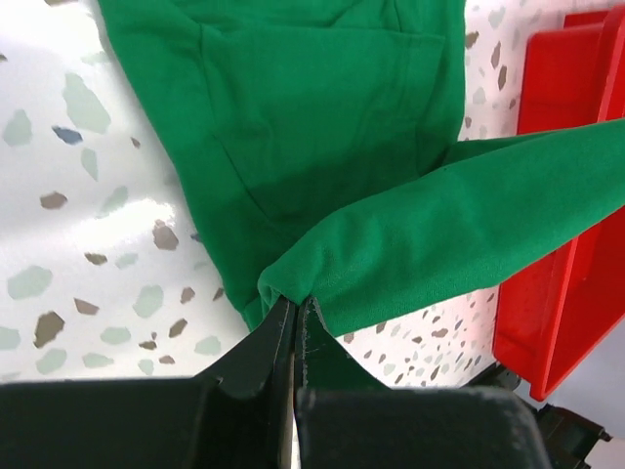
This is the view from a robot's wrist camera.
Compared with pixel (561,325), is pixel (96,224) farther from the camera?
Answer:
No.
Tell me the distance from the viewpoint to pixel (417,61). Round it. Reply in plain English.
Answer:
Around 26 centimetres.
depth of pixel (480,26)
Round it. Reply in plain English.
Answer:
Pixel (480,26) sits about 30 centimetres away.
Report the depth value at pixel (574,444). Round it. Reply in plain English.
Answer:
Around 43 centimetres.
